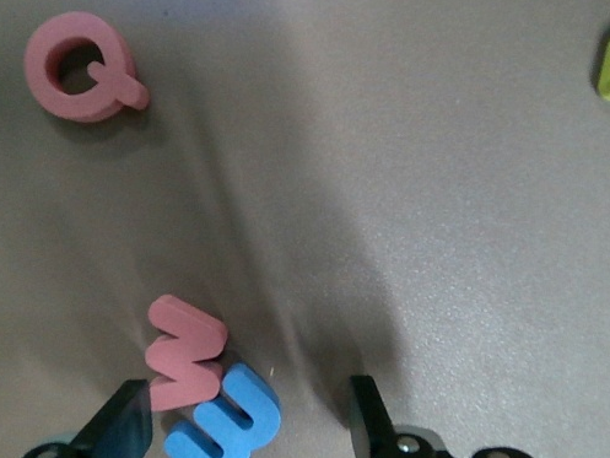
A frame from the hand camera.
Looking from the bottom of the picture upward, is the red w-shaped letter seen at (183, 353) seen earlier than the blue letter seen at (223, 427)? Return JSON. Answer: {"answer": "no"}
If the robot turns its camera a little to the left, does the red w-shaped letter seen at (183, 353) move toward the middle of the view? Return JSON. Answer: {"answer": "yes"}
